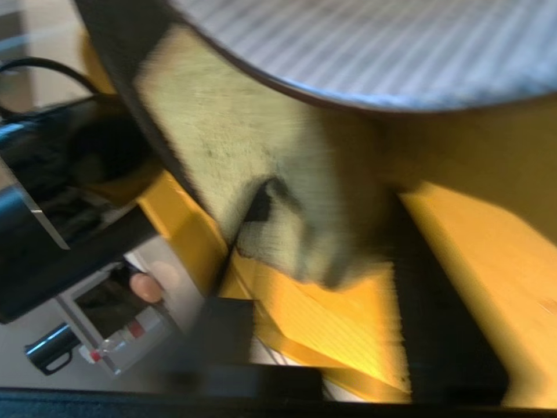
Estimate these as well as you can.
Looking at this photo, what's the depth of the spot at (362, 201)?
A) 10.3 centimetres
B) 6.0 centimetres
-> A
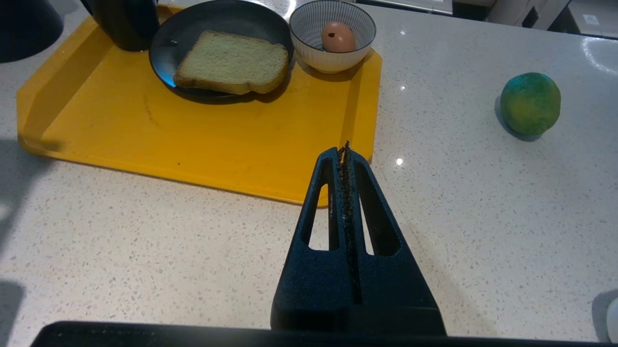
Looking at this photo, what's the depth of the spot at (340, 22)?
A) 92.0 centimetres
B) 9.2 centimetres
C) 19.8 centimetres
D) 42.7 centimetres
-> D
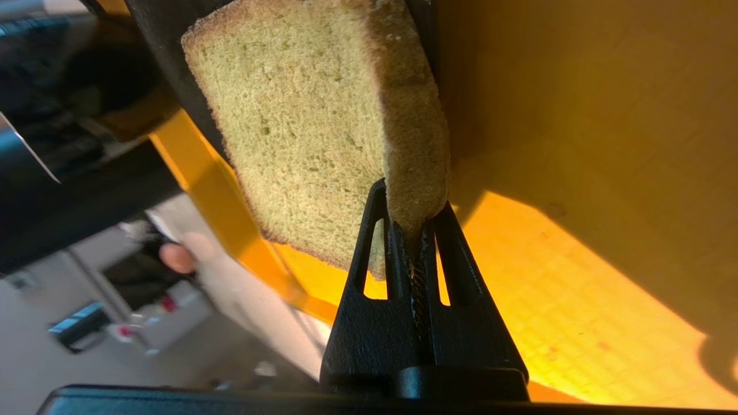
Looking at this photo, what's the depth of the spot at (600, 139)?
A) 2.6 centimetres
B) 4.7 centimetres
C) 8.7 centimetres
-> C
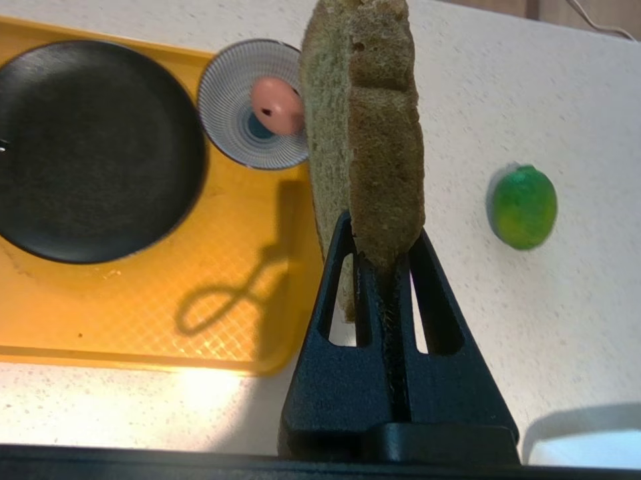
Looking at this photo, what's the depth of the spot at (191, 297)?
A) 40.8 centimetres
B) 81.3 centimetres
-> A
